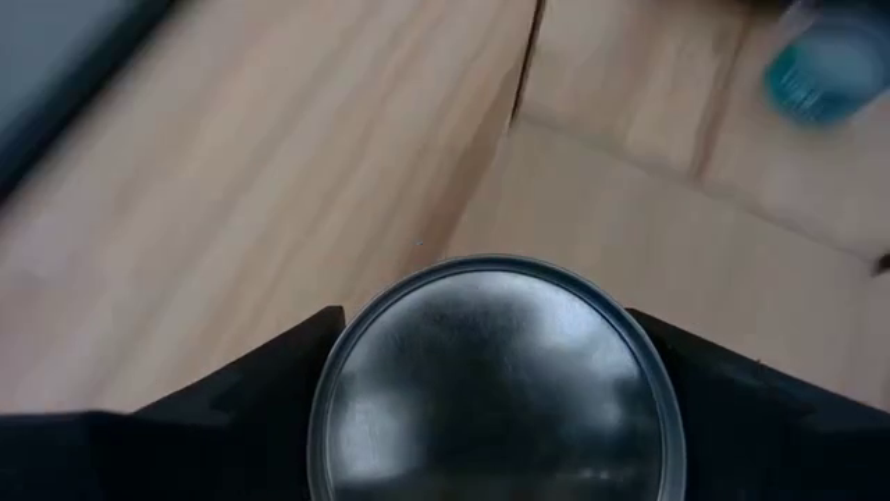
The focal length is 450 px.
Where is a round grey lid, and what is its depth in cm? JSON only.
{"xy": [495, 394], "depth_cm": 8.1}
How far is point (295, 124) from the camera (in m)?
0.307
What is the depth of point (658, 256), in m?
0.225
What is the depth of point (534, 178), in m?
0.239
